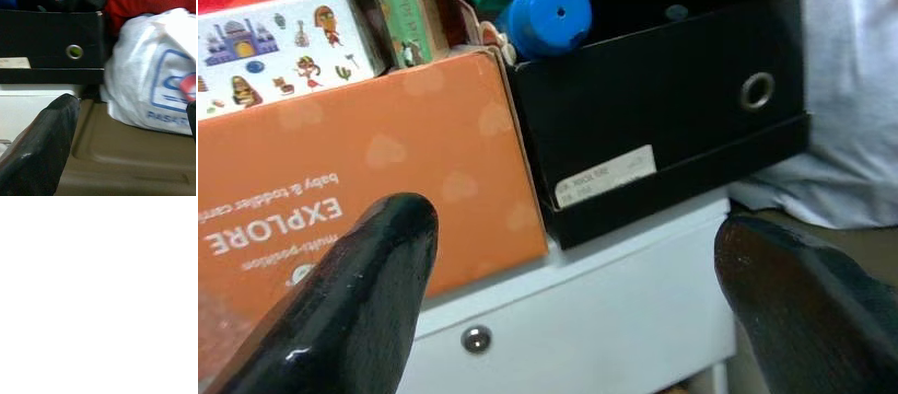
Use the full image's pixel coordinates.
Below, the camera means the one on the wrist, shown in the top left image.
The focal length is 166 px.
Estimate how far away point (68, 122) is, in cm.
7.9
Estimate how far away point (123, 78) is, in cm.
28.9
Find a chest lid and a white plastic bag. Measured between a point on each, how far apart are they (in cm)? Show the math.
Chest lid: at (133, 159), depth: about 25.1 cm
White plastic bag: at (181, 78), depth: about 26.0 cm
Offset across the image: about 14.6 cm
Depth offset = 26.0 - 25.1 = 0.9 cm
Straight-line distance = sqrt(offset across the image^2 + depth offset^2) = sqrt(14.6^2 + 0.9^2) = 14.6 cm
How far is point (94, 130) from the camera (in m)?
0.30
